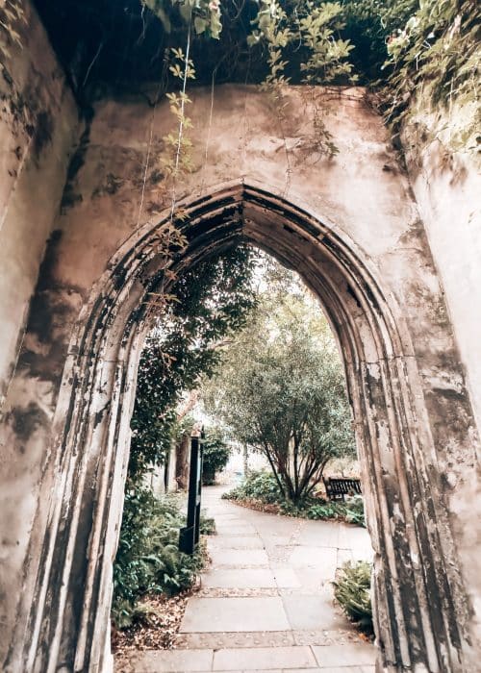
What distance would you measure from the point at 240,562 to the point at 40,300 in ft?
15.1

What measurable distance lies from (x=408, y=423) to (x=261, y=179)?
1.97 metres

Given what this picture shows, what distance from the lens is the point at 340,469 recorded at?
1120cm

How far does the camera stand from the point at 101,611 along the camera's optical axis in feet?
5.75

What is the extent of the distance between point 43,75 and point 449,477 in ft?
11.6

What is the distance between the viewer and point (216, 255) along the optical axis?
357 centimetres

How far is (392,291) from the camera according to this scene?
2.25 metres

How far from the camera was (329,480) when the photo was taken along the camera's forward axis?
906 cm

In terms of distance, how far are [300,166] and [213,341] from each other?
212 centimetres

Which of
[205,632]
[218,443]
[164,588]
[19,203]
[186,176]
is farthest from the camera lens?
[218,443]

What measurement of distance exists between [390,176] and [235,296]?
2023 mm

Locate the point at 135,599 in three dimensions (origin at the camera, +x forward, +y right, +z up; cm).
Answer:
(326, -101, -252)

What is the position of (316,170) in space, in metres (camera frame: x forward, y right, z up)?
(2.60, 0.58, 1.27)

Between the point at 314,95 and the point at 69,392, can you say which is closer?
the point at 69,392

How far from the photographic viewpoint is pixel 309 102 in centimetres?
279

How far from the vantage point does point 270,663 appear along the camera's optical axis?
8.67 ft

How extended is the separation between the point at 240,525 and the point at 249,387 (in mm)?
3002

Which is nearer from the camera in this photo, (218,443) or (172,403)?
(172,403)

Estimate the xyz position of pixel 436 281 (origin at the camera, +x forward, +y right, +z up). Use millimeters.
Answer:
(2258, 1297, 366)

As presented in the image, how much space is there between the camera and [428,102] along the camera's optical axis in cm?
231

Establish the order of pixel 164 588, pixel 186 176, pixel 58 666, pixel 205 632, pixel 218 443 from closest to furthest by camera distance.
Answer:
pixel 58 666
pixel 186 176
pixel 205 632
pixel 164 588
pixel 218 443

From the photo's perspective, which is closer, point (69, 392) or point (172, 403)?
point (69, 392)

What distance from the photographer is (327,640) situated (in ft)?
9.87
